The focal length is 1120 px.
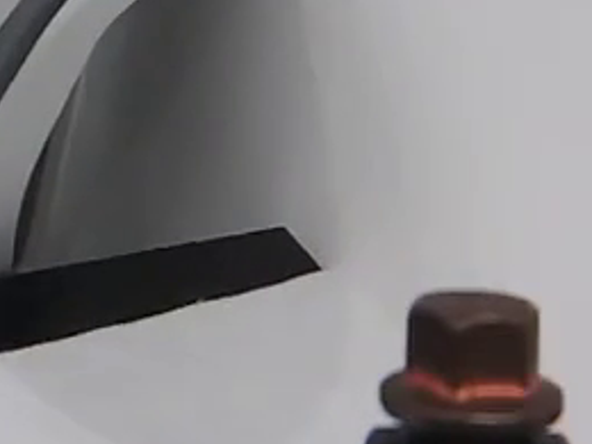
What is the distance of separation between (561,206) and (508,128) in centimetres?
4.9

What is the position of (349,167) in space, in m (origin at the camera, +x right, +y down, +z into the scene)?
(0.030, -0.031, 0.635)

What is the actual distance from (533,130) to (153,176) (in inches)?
10.46

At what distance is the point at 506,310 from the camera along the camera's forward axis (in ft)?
0.353

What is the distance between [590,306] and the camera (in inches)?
21.88

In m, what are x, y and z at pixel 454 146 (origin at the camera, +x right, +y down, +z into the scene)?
(0.084, -0.040, 0.593)

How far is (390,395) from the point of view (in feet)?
0.361

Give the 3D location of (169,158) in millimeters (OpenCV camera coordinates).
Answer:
(-78, -40, 719)

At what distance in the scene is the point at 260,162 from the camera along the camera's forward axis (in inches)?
26.53

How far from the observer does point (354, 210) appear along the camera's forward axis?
2.085 feet

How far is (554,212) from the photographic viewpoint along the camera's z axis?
563 millimetres

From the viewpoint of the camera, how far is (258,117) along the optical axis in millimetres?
671

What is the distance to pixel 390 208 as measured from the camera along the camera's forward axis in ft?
2.037

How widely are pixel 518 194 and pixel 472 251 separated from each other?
0.135ft

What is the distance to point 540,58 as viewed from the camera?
559 mm

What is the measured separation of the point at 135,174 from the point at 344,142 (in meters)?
0.164
